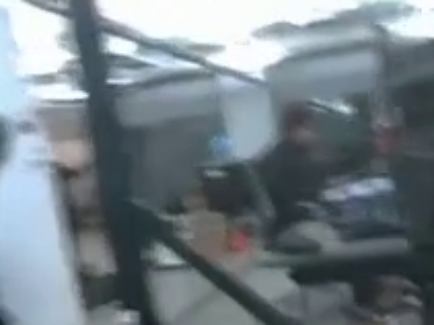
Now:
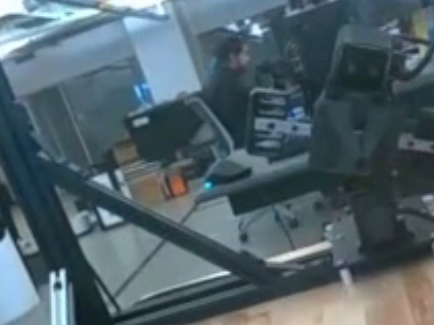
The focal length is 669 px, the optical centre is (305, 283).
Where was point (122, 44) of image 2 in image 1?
[211, 99]
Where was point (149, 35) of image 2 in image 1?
[238, 96]
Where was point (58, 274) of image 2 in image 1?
[131, 315]
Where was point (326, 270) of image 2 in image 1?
out of view
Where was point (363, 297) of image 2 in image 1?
out of view
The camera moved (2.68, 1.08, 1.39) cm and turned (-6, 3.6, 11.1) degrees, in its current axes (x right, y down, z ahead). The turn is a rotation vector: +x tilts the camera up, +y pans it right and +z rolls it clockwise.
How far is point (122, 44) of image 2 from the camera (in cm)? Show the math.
Match in image 1: (211, 99)
Lens distortion: small
Without the rotation = (211, 99) rotated by (6, -3.6, -11.1) degrees = (122, 46)
Parallax in y = 46 - 44 = 2 px, too small to triangulate
Estimated depth ≈ 418.7 cm
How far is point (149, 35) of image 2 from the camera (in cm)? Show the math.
Match in image 1: (238, 96)
Lens distortion: small
Without the rotation = (238, 96) rotated by (6, -3.6, -11.1) degrees = (149, 38)
Parallax in y = 38 - 35 = 3 px, too small to triangulate
Estimated depth ≈ 420.1 cm
